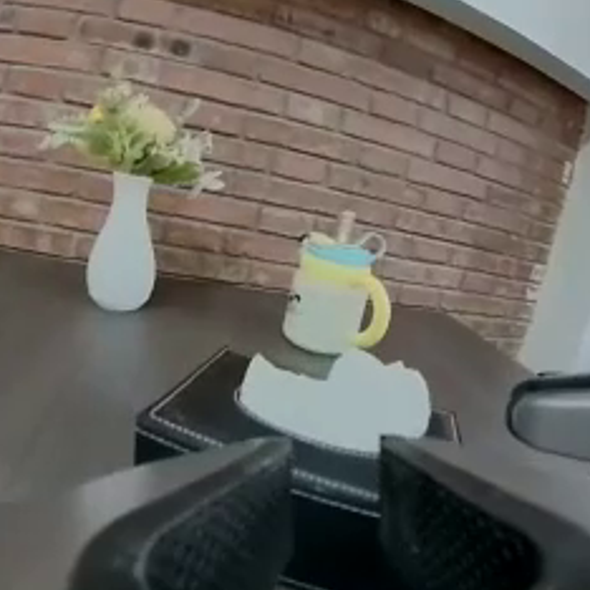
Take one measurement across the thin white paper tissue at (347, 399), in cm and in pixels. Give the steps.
True size ≈ 12.7 cm
Endpoints: (244, 382), (428, 413)
Apparent size = √((428 - 244)² + (413 - 382)²) = 187 px
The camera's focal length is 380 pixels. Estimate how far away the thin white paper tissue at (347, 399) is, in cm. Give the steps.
Depth = focal length · true size / apparent size = 380 · 12.7 / 187 = 25.8 cm
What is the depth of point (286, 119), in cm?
74.2
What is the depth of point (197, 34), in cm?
64.6
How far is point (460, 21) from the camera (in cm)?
74.0
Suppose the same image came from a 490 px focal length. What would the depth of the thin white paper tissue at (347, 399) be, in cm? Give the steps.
Depth = focal length · true size / apparent size = 490 · 12.7 / 187 = 33.3 cm
